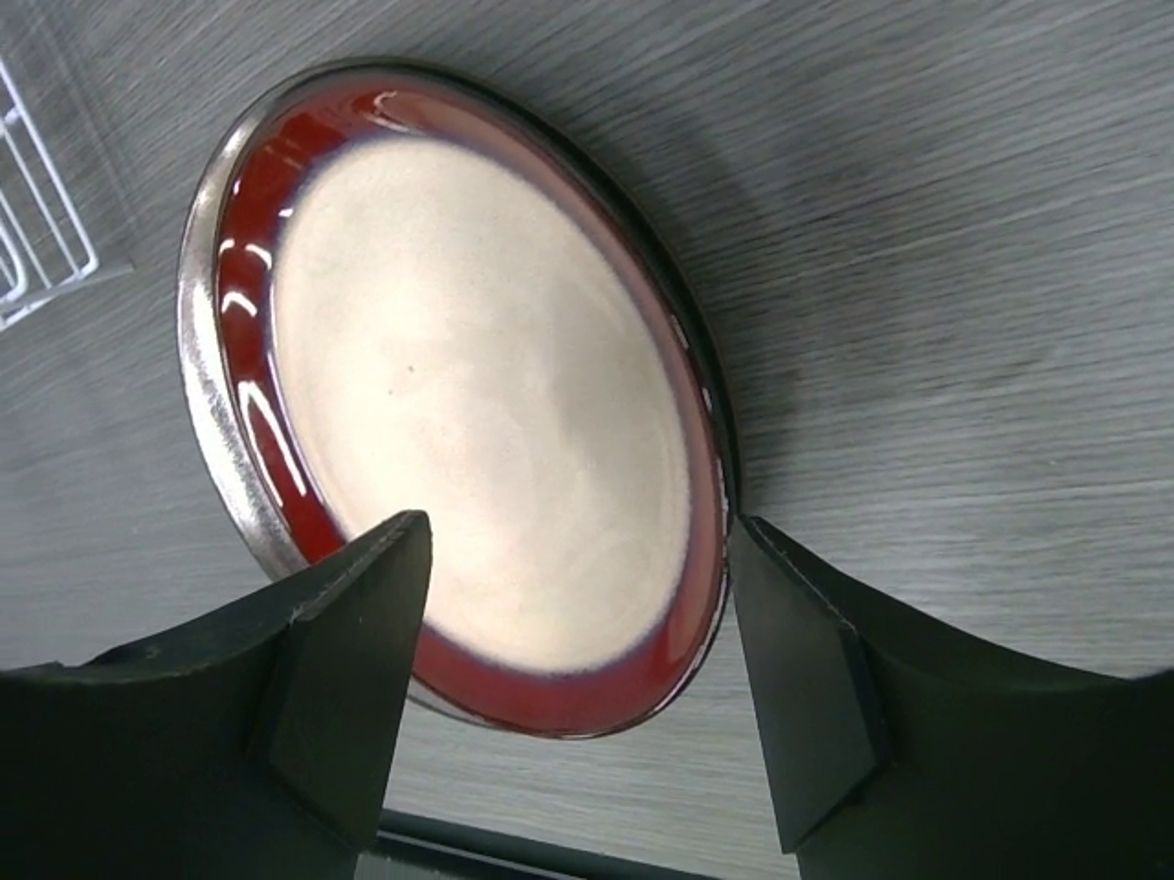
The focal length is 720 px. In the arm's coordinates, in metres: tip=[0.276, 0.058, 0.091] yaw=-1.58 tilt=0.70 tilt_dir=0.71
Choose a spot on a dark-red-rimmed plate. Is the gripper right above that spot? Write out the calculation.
Dark-red-rimmed plate: pixel (487, 395)
Going straight down, the gripper lands at: (657, 459)
Gap right in the picture ~ -0.061 m
Gap up in the picture ~ 0.004 m
Picture right, in the arm's axes = (cos(yaw), sin(yaw)) = (cos(-1.58), sin(-1.58)) = (-0.009, -1.000)
Picture up, in the arm's axes = (-sin(yaw), cos(yaw)) = (1.000, -0.009)
Move = gap right * picture right + gap up * picture up = -0.061 * (-0.009, -1.000) + 0.004 * (1.000, -0.009) = (0.005, 0.061) m
Target = tip + move = (0.276, 0.058) + (0.005, 0.061) = (0.281, 0.119) m
Distance to move = sqrt(0.005**2 + 0.061**2) = 0.061 m
Lined up (within 0.02 m)? 0.061 >= 0.02, so no
